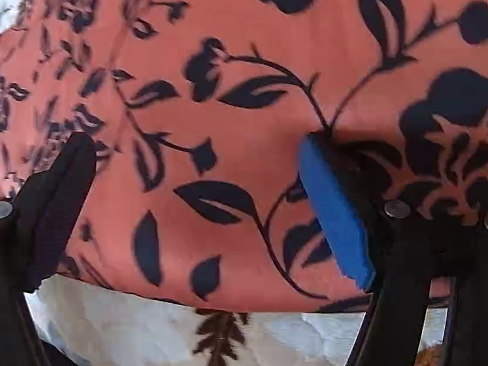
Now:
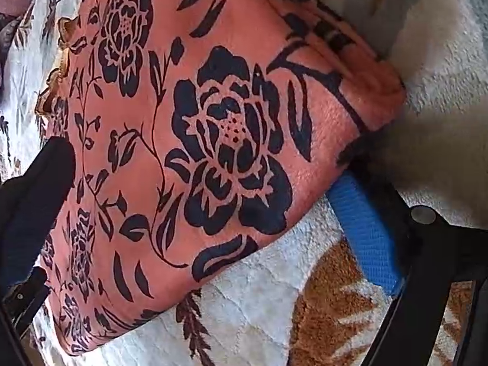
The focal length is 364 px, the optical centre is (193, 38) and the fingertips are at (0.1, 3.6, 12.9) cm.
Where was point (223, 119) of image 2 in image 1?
out of view
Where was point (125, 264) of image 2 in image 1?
[172, 241]
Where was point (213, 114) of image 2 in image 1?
out of view
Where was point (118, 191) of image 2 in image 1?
[202, 136]
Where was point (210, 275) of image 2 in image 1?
[337, 311]
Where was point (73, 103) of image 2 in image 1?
out of view
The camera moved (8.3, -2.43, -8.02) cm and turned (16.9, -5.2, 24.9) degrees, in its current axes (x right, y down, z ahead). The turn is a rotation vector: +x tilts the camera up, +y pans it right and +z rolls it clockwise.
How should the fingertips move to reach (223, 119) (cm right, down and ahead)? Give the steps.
Match in image 1: out of view, so can't triangulate
Depth by eye ≈ 12.8 cm
Right of the camera = (x - centre x) * depth / focal length = (223 - 193) * 12.8 / 364 = 1.1 cm
Down from the camera = (y - centre y) * depth / focal length = (119 - 38) * 12.8 / 364 = 2.8 cm
Offset = (right, down, depth) - fingertips = (1.1, 2.8, 12.8) - (0.1, 3.6, 12.9) = (1.0, -0.8, -0.1) cm
Between the fingers? yes
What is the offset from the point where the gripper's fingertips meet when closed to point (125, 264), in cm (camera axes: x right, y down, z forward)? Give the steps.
Match in image 1: (172, 241)
Lens distortion: too large to triangulate
Depth by eye ≈ 17.5 cm
Right of the camera ≈ -3.8 cm
Down from the camera ≈ 12.8 cm
Offset = (right, down, depth) - fingertips = (-3.8, 12.8, 17.5) - (0.1, 3.6, 12.9) = (-3.9, 9.2, 4.6) cm
Between the fingers? no
